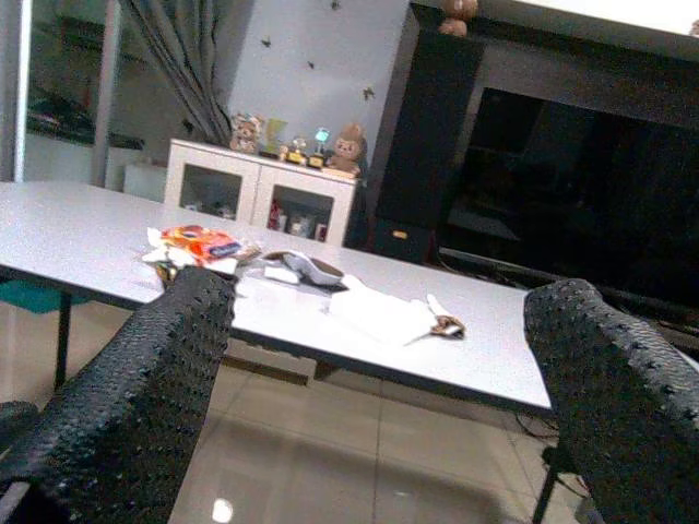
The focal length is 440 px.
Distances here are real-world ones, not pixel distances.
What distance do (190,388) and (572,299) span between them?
0.248 ft

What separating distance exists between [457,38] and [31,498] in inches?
67.39

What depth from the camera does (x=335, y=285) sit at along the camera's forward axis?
2.849ft

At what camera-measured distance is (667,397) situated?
0.205 ft

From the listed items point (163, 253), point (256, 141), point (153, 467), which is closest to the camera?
point (153, 467)

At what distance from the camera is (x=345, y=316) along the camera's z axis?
0.709 metres

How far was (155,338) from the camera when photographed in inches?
2.75

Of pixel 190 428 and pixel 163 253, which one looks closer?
pixel 190 428

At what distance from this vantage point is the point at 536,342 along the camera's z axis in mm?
101

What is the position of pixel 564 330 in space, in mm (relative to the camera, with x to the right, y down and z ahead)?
(43, 15, 89)

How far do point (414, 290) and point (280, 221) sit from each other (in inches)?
35.27

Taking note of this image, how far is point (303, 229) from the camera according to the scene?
1.740 meters

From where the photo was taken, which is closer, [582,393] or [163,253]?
[582,393]

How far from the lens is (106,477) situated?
0.185 feet

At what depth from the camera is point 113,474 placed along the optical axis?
57mm

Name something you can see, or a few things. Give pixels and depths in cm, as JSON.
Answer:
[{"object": "white box", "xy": [383, 314], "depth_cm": 71.0}, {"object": "white cabinet", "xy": [263, 202], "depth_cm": 166.9}]

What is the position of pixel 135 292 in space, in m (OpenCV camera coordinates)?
(-0.308, 0.056, 0.636)
